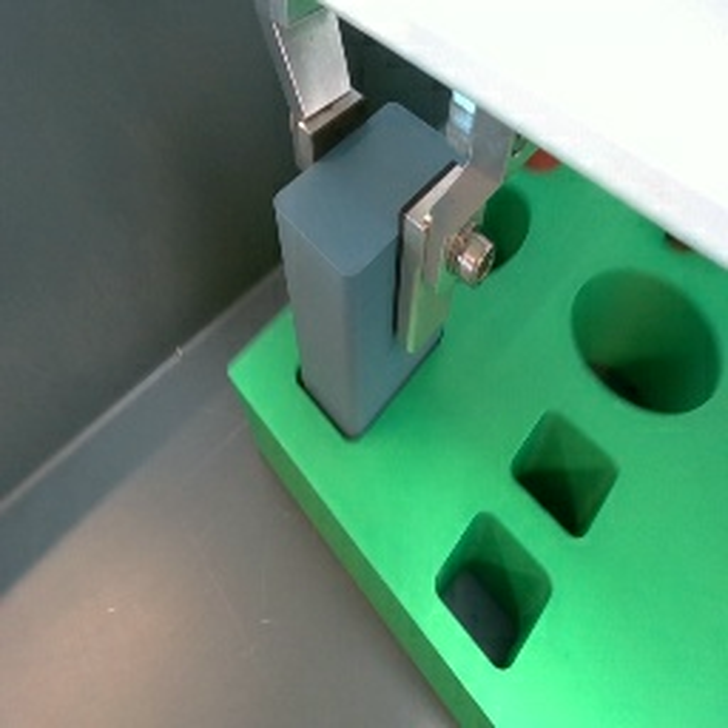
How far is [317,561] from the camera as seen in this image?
189 mm

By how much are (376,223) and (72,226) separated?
0.157 m

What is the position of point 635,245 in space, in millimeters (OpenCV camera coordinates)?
(119, -38, 187)

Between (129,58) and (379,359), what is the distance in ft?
0.505

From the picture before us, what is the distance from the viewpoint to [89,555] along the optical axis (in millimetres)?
197

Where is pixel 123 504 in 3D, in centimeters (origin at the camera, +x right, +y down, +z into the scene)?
(-10.9, 5.0, 20.6)

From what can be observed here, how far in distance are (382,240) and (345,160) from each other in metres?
0.026

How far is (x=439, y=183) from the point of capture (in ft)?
0.376

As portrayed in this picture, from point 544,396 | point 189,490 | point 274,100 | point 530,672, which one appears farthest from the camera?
point 274,100

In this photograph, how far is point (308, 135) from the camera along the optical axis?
0.405ft

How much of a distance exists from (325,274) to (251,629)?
0.401 feet

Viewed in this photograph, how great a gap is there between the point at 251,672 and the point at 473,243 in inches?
5.77

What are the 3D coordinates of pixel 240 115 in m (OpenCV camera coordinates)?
(-0.060, -0.097, 0.229)

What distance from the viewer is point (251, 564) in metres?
0.190

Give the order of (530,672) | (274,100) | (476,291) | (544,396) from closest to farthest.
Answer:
(530,672)
(544,396)
(476,291)
(274,100)

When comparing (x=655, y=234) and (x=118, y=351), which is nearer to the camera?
(x=655, y=234)

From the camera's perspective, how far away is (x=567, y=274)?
0.601ft

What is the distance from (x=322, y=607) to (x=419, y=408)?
0.075 metres

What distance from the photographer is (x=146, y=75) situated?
0.197m

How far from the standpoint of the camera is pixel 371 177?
0.121 meters

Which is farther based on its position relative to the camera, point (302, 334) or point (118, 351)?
point (118, 351)

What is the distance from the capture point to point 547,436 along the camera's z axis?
16.6 cm
